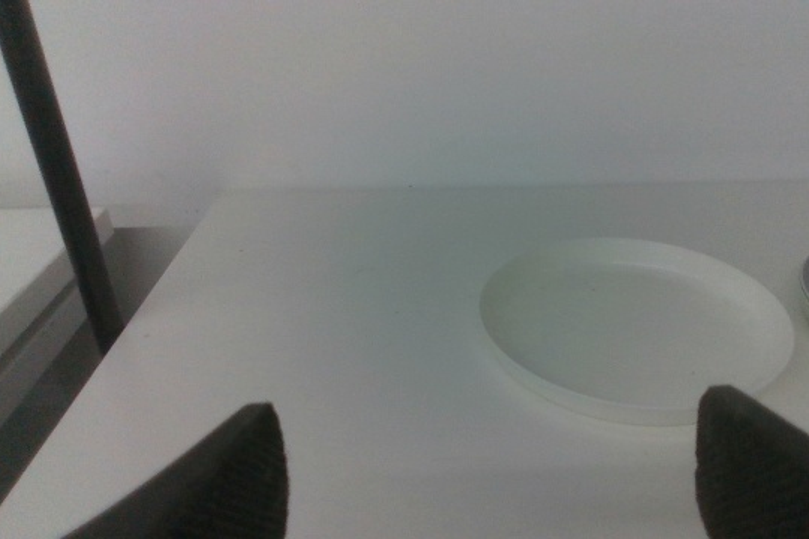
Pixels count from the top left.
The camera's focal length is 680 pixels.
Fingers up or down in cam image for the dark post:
up
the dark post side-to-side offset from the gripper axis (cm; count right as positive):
-24.1
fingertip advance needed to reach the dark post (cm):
27.7
